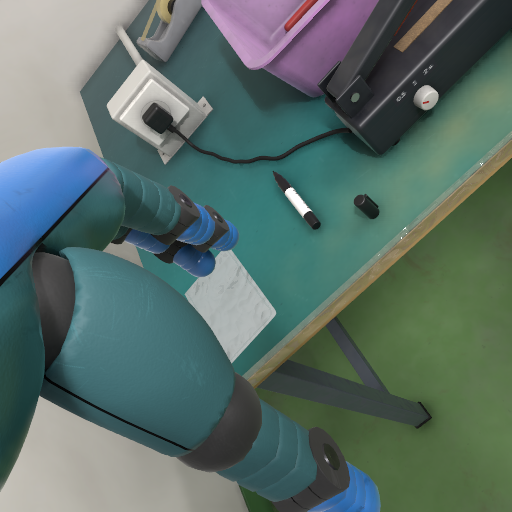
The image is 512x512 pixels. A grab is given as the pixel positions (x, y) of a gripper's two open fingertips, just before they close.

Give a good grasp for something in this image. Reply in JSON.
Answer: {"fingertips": [[287, 208], [306, 189]]}

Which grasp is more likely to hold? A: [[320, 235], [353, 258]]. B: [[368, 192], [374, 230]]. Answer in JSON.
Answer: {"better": "B", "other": "misses"}

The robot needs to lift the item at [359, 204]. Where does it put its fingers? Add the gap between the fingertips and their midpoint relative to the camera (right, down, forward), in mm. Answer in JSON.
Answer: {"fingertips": [[359, 223], [384, 197]], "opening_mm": 39, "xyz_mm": [131, -51, 535]}

